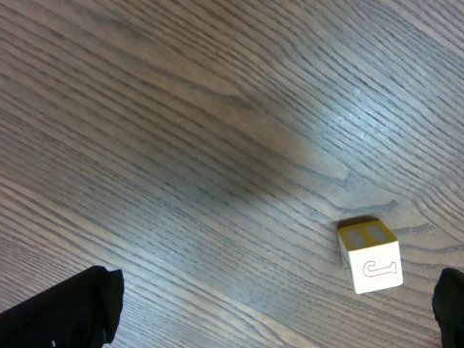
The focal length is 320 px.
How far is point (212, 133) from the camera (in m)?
0.190
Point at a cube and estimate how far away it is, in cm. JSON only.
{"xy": [367, 241], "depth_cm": 18.7}
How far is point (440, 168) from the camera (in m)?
0.199
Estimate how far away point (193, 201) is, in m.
0.202
